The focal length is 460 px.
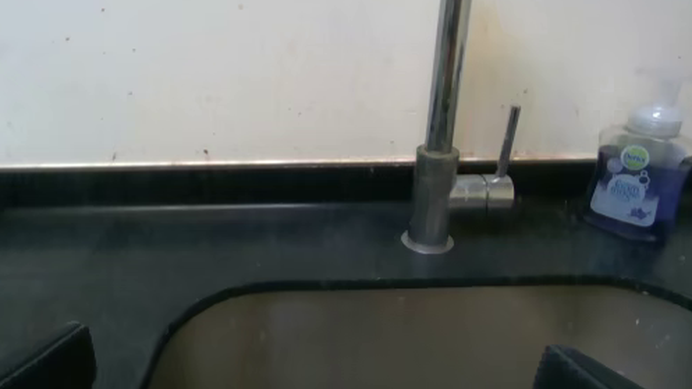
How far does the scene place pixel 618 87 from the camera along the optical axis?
51.8 cm

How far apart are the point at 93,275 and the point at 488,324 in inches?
14.00

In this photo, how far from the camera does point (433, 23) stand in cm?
46.6

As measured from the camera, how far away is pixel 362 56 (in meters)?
0.474

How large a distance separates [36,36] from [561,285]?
55.4 centimetres

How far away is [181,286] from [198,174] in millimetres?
153

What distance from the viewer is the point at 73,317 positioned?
34.4 centimetres

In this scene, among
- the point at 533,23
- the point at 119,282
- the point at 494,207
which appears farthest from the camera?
the point at 533,23

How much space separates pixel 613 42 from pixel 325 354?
435 mm

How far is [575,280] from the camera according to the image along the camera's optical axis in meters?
0.413

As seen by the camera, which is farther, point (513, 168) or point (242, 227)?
point (513, 168)

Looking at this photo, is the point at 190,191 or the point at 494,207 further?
the point at 190,191

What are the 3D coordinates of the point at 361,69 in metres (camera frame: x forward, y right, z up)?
(0.479, 0.015, 0.131)

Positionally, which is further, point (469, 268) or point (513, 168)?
point (513, 168)

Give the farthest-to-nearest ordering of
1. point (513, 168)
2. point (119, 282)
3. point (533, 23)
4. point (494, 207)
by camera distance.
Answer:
point (513, 168) → point (533, 23) → point (494, 207) → point (119, 282)

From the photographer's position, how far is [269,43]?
0.460 metres

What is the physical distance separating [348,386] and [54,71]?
0.433m

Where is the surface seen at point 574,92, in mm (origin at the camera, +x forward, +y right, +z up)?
(515, 248, 111)

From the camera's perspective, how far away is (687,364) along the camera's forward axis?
39.1cm

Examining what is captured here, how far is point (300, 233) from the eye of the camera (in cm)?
46.2

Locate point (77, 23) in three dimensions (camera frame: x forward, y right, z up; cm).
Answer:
(43.6, -26.9, 17.1)

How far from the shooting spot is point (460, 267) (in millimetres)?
416

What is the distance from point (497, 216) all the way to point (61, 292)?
1.417ft
